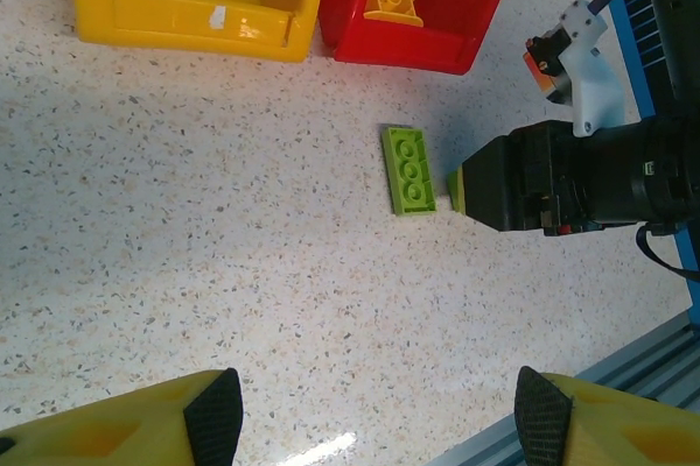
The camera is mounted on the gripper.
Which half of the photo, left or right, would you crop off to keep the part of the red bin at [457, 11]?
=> left
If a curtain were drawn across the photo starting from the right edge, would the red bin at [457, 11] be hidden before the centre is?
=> yes
